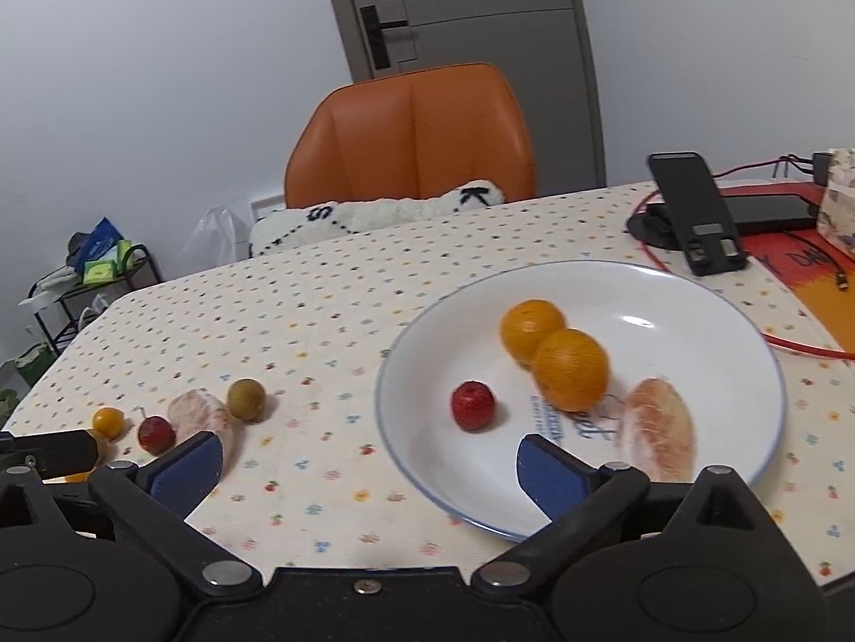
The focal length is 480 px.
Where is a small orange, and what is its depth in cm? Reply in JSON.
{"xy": [528, 321], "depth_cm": 24.9}
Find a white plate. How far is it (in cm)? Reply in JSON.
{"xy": [658, 324], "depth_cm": 24.2}
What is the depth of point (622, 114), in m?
1.321
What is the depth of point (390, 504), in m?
0.215
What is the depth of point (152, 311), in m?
0.504
